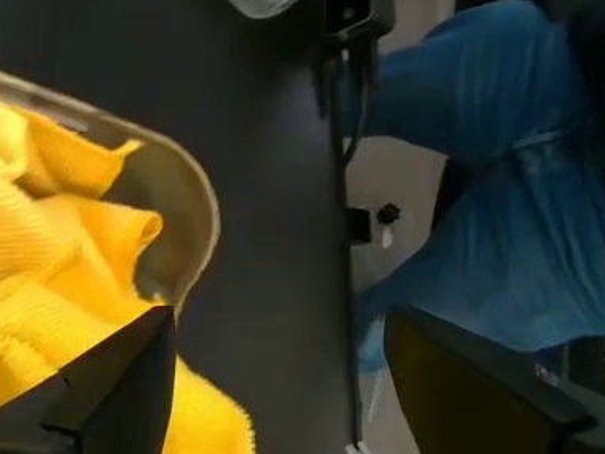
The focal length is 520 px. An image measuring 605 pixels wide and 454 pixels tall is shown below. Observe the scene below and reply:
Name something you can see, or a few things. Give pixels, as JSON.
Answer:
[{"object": "clear basket", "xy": [182, 195]}]

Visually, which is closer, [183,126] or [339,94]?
[183,126]

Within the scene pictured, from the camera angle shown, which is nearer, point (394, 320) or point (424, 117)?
point (394, 320)

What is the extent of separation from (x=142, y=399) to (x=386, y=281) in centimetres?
91.7

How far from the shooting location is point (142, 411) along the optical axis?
7.9 centimetres

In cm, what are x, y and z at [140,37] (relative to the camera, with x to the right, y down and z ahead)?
(-9.3, -10.9, 29.0)

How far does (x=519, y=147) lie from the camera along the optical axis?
2.638ft

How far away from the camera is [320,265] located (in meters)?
0.36

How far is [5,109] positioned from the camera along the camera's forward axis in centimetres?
15.0

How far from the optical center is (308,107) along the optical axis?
377 millimetres

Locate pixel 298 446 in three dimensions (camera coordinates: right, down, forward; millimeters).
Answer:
(-3, 143, 333)

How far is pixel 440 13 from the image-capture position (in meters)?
1.95

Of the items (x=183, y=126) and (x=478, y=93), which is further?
(x=478, y=93)

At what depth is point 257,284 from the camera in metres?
0.33

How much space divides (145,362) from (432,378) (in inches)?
1.87

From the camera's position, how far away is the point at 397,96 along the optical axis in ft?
3.14

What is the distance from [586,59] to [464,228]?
27.7 cm

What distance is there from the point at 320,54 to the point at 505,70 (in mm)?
499
